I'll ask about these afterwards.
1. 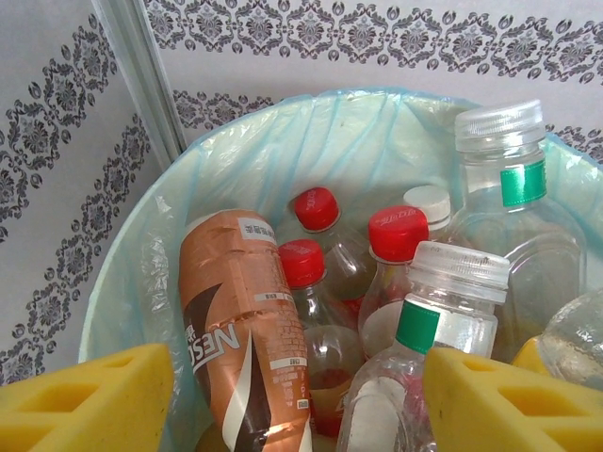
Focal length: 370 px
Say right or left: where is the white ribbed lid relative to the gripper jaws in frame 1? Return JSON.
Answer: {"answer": "right"}
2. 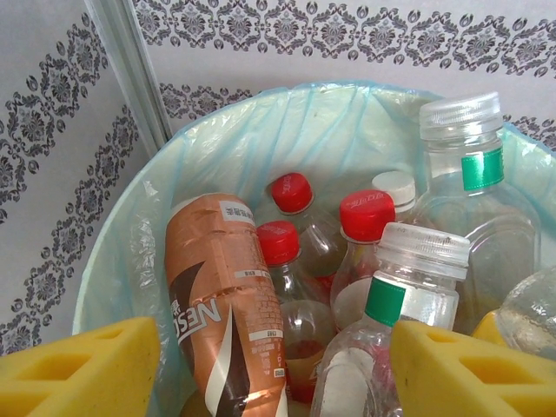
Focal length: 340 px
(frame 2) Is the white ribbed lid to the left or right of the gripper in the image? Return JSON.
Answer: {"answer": "right"}
